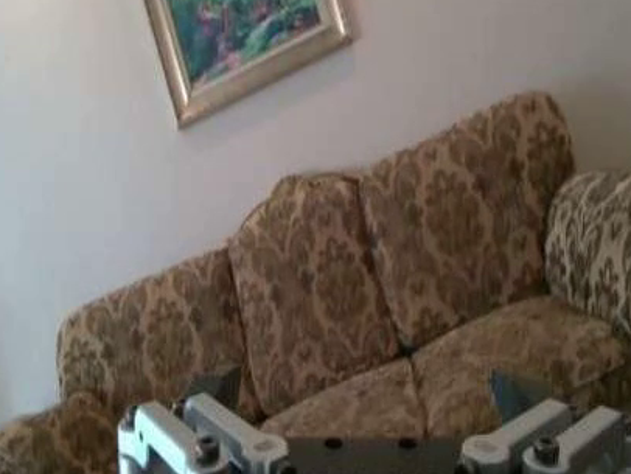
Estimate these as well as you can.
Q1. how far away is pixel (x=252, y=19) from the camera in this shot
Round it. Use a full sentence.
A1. From where the picture was taken, pixel (x=252, y=19) is about 7 feet away.

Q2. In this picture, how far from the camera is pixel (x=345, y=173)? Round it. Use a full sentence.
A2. From where the picture was taken, pixel (x=345, y=173) is about 7 feet away.

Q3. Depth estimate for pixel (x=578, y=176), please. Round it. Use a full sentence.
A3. Looking through the camera, pixel (x=578, y=176) is about 5 feet away.

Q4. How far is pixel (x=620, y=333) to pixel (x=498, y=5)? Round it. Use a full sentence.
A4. Measured point to point, pixel (x=620, y=333) and pixel (x=498, y=5) are 4 feet apart.

